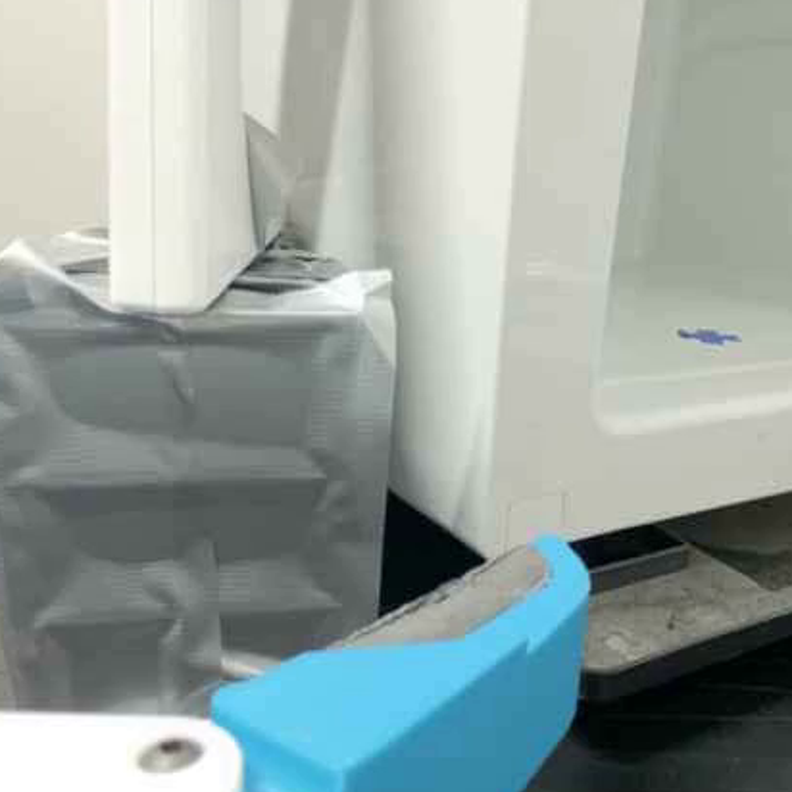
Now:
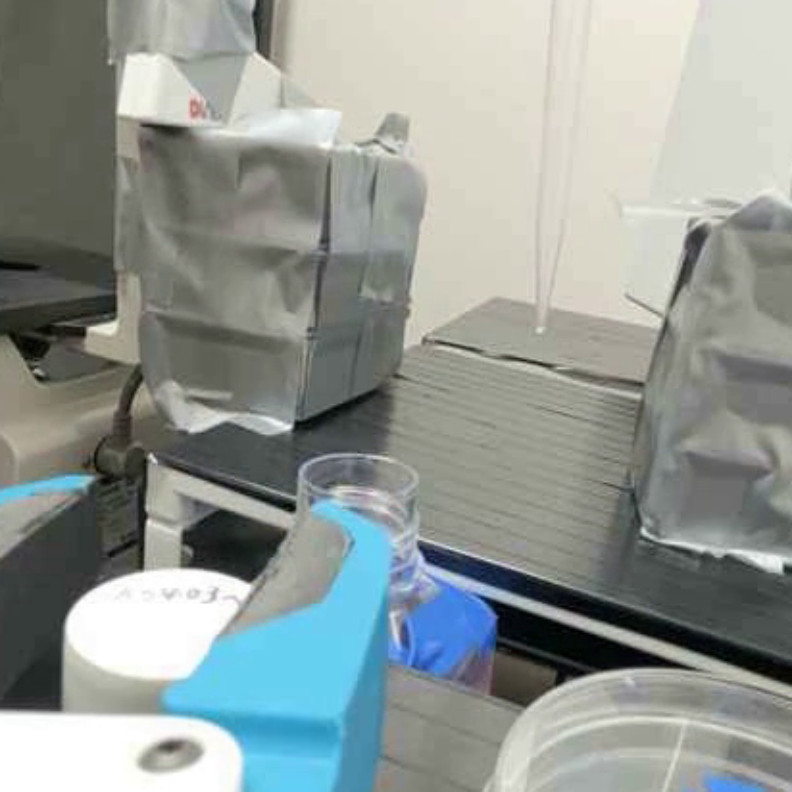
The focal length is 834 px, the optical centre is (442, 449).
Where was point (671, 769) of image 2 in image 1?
out of view
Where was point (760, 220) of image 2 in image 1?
[10, 297]
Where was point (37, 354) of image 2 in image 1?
out of view
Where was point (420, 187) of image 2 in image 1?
out of view
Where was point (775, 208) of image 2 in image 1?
[25, 278]
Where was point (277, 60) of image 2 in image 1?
out of view
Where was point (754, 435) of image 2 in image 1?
[135, 580]
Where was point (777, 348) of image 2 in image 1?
[119, 464]
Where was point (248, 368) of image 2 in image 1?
out of view
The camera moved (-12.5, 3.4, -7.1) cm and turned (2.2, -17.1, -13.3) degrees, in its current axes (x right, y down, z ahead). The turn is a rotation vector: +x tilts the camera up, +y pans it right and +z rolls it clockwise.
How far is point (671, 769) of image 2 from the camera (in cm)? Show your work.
In image 1: out of view, so can't triangulate
Depth by eye ~ 15.8 cm
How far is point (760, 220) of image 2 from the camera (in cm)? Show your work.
In image 1: (10, 297)
Lens distortion: small
Corrected for the turn = (10, 297) rotated by (-2.2, 17.1, 13.3) degrees = (328, 284)
Disparity in x = 328 - 760 = -432 px
Pixels from centre = 328 - 442 = -114 px
Depth = (focal length * move right - pixels from centre * move ahead) / disparity = (834 * (-12.5) - (-114) * (-7.1)) / (-432) = (-10425 - 809.4) / (-432) = -11234.4 / (-432) = 26.0 cm
